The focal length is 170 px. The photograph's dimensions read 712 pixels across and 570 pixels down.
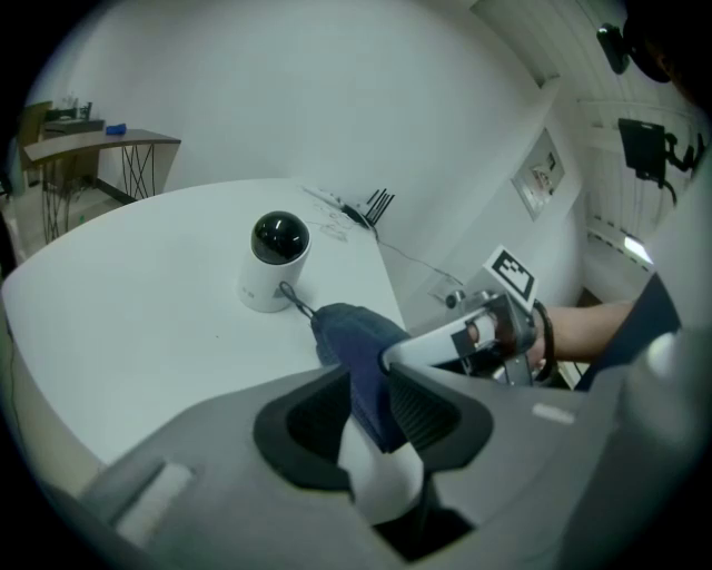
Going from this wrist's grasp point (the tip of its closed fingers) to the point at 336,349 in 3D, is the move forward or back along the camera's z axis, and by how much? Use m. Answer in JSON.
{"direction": "forward", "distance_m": 0.022}

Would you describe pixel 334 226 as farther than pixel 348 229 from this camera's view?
No

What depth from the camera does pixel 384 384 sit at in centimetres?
11.8

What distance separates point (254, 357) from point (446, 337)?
6.90 inches

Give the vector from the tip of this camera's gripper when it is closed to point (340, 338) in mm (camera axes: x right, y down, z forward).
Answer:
(-27, -6, 28)

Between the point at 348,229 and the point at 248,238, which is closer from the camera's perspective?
the point at 248,238

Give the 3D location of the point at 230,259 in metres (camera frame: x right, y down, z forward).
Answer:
(-0.197, -0.036, 0.211)

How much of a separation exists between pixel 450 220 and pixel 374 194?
56.8 cm

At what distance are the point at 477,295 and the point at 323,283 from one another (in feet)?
0.79

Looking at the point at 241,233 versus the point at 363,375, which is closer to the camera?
the point at 363,375

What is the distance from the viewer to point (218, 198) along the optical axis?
306 mm

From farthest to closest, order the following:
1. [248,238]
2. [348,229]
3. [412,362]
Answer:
[348,229] → [248,238] → [412,362]

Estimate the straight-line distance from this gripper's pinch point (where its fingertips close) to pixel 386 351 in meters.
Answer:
0.02

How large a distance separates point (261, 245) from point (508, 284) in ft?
0.78

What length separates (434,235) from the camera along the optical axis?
1.14 meters

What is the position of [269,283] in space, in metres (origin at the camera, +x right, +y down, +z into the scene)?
(-0.099, 0.000, 0.165)

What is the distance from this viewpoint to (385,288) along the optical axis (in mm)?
424

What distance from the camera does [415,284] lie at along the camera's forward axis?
3.912 feet

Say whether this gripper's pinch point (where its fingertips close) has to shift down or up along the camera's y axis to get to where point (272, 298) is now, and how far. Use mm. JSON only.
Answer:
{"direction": "up", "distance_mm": 36}

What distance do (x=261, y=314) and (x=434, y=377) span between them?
7.44 inches

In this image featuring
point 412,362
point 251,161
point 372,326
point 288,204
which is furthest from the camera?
point 251,161

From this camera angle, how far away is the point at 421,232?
112.2 centimetres

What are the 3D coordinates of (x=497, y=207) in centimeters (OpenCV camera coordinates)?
(88.3, -50.0, 86.9)

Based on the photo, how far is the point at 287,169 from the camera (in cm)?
84.9

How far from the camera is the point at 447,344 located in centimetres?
11.8

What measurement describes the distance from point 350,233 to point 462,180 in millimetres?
902

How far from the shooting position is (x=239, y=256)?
22.7 cm
